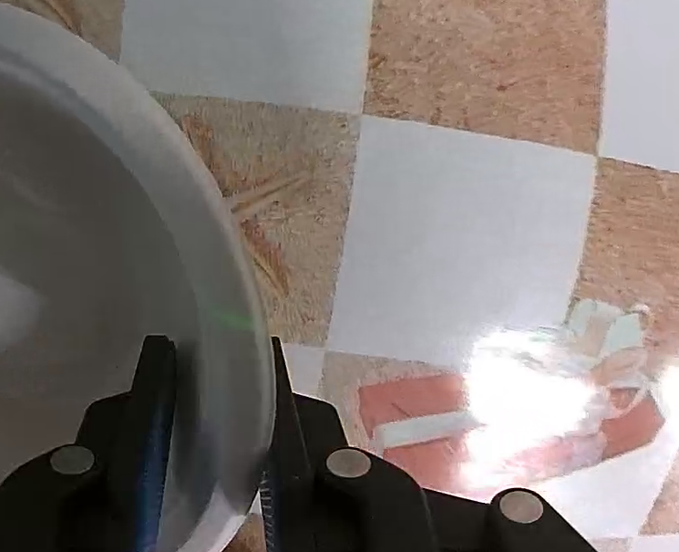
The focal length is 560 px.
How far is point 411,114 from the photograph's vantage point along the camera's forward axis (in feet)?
0.467

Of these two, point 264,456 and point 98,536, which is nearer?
point 98,536

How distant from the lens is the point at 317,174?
14.6cm

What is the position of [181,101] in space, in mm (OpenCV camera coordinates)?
(-41, -46, 141)

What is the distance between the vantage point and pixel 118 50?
0.137m

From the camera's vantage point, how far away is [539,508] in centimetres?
7.3

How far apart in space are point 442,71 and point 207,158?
0.220 feet

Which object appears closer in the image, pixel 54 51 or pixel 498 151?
pixel 54 51

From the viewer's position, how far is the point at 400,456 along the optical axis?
0.167 m

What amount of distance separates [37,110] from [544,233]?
13.1 cm

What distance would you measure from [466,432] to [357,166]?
3.38 inches

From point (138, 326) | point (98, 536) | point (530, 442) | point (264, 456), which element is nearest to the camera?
point (98, 536)

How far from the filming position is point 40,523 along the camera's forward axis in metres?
0.058

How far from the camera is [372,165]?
0.145m

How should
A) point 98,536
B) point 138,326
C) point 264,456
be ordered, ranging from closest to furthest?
point 98,536, point 264,456, point 138,326

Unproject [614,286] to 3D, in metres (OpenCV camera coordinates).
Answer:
(0.083, 0.005, 0.155)

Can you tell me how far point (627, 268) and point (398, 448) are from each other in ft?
0.284

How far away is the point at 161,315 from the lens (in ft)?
0.382

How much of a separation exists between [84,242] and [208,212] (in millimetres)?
55

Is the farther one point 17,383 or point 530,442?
point 530,442

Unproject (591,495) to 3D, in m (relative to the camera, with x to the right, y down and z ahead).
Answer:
(0.091, 0.077, 0.173)

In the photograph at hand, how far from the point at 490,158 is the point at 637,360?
8.2cm

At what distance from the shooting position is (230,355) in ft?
0.275
